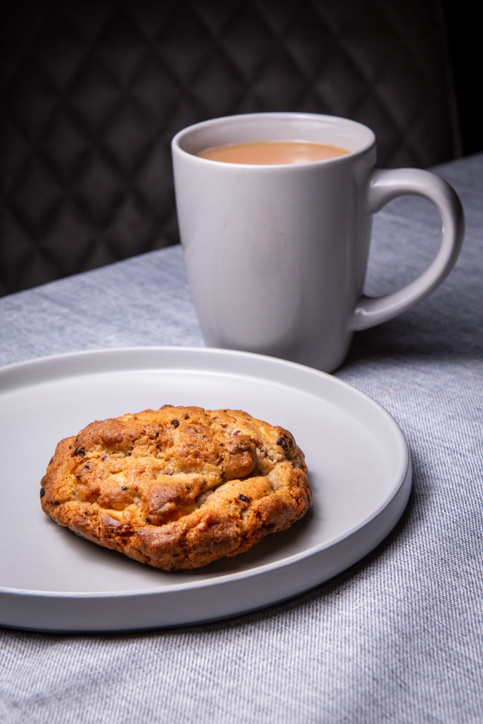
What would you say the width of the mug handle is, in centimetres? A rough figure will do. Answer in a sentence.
To fit around the mug handle, the fingers should spread 4 centimetres.

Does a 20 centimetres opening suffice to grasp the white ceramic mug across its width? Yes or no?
Yes

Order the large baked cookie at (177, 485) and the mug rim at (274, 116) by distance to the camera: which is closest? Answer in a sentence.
Out of the large baked cookie at (177, 485) and the mug rim at (274, 116), closest to the camera is the large baked cookie.

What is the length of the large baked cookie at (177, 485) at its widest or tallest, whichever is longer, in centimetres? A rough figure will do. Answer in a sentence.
A ruler laid along the large baked cookie at (177, 485) would read about 9 centimetres.

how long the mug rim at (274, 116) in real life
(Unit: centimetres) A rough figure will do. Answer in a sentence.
A ruler laid along the mug rim at (274, 116) would read about 9 centimetres.

